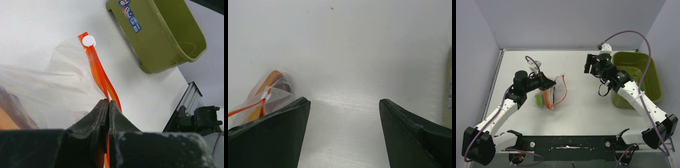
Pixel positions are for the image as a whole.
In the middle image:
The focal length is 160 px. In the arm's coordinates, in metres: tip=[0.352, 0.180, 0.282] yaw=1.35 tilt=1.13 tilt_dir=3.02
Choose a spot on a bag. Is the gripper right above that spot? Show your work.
Bag: at (268, 97)
Where the gripper would land: (366, 112)
Error right in the image ≈ -0.229 m
Error up in the image ≈ 0.031 m
Image right, in the arm's axes = (cos(yaw), sin(yaw)) = (cos(1.35), sin(1.35)) = (0.219, 0.976)
Image up, in the arm's axes = (-sin(yaw), cos(yaw)) = (-0.976, 0.219)
Move = error right * image right + error up * image up = -0.229 * (0.219, 0.976) + 0.031 * (-0.976, 0.219) = (-0.080, -0.217) m
Target = tip + move = (0.352, 0.180) + (-0.080, -0.217) = (0.272, -0.037) m
Distance to move = sqrt((-0.080)^2 + (-0.217)^2) = 0.231 m
Lined up (within 0.02 m)? 0.231 >= 0.02, so no
